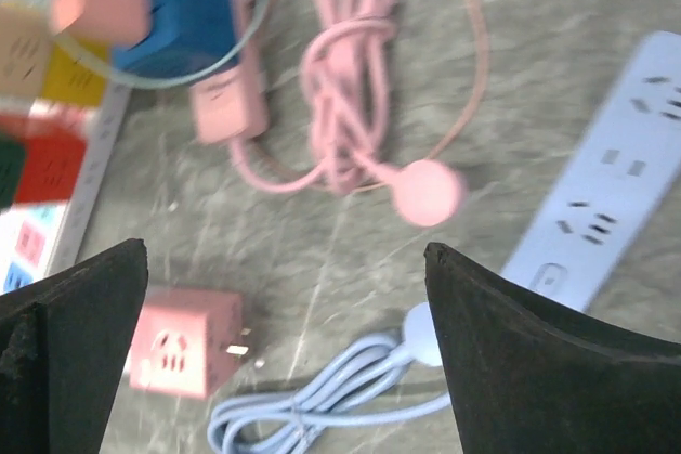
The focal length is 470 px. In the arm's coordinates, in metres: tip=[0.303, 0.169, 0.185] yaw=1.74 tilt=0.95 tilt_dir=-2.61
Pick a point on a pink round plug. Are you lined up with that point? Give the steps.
Pink round plug: pixel (428, 193)
Where the gripper would land if it went straight down: (412, 220)
Error right in the image ≈ 0.020 m
Error up in the image ≈ 0.017 m
Image right, in the arm's axes = (cos(yaw), sin(yaw)) = (cos(1.74), sin(1.74)) = (-0.168, 0.986)
Image up, in the arm's axes = (-sin(yaw), cos(yaw)) = (-0.986, -0.168)
Move = error right × image right + error up × image up = 0.020 × (-0.168, 0.986) + 0.017 × (-0.986, -0.168) = (-0.020, 0.017) m
Goal = tip + move = (0.303, 0.169) + (-0.020, 0.017) = (0.283, 0.186) m
Distance to move = √((-0.020)² + 0.017²) = 0.026 m
Lined up (within 0.02 m)? 0.026 ≥ 0.02, so no
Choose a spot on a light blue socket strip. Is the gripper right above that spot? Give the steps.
Light blue socket strip: pixel (636, 161)
Where the gripper would land if it went straight down: (412, 220)
Error right in the image ≈ 0.118 m
Error up in the image ≈ 0.034 m
Image right, in the arm's axes = (cos(yaw), sin(yaw)) = (cos(1.74), sin(1.74)) = (-0.168, 0.986)
Image up, in the arm's axes = (-sin(yaw), cos(yaw)) = (-0.986, -0.168)
Move = error right × image right + error up × image up = 0.118 × (-0.168, 0.986) + 0.034 × (-0.986, -0.168) = (-0.053, 0.111) m
Goal = tip + move = (0.303, 0.169) + (-0.053, 0.111) = (0.250, 0.280) m
Distance to move = √((-0.053)² + 0.111²) = 0.123 m
Lined up (within 0.02 m)? 0.123 ≥ 0.02, so no
